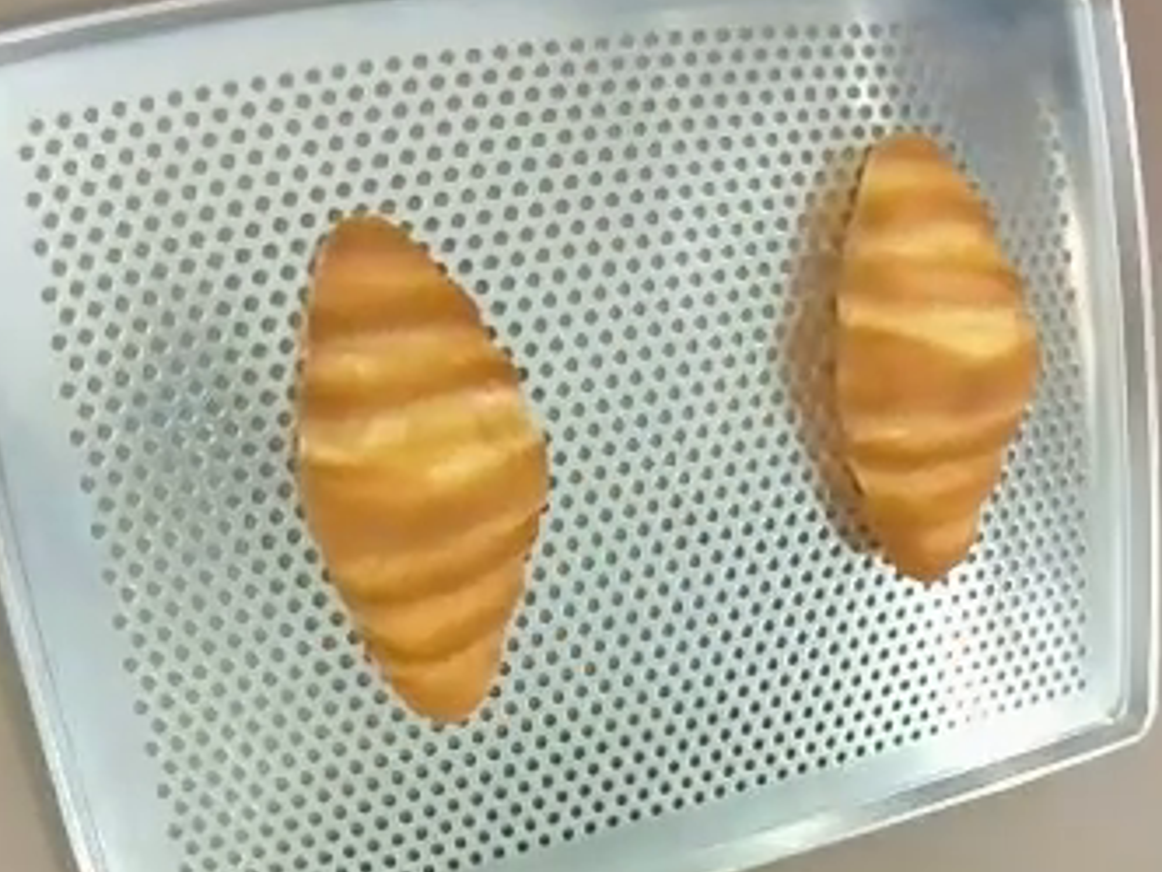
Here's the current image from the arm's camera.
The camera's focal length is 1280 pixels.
A grasp on the golden-brown croissant at (x=418, y=436) requires a jaw opening of about 6.7 centimetres.
The estimate for the length of the golden-brown croissant at (x=418, y=436) is 13.4 centimetres.
Straight-line distance, the golden-brown croissant at (x=418, y=436) to the perforated metal tray at (x=617, y=138): 12.1 centimetres.
From the look of it, the golden-brown croissant at (x=418, y=436) is 33.3 centimetres from the camera.
